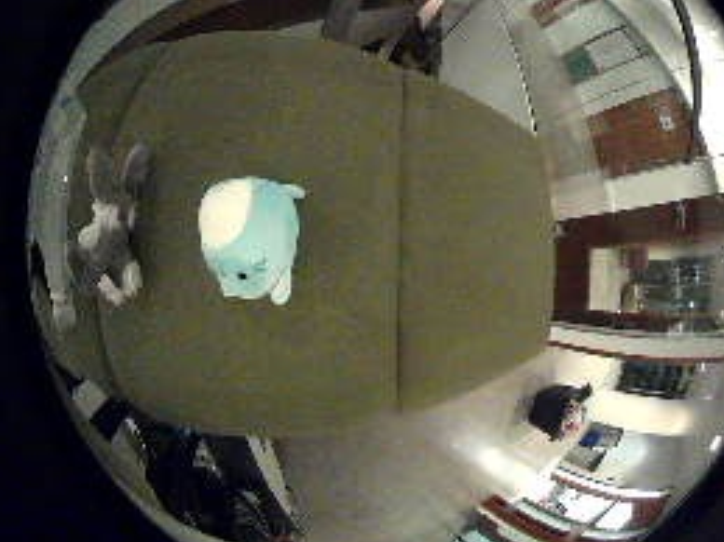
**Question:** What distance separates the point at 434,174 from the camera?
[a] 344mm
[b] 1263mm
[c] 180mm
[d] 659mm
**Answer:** [a]

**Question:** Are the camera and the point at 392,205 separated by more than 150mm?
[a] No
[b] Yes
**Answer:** [b]

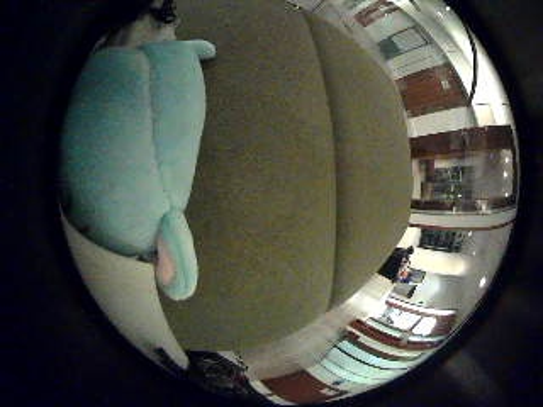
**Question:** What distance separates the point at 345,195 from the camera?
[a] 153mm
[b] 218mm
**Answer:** [a]

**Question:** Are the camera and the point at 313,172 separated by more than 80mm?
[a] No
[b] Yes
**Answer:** [b]

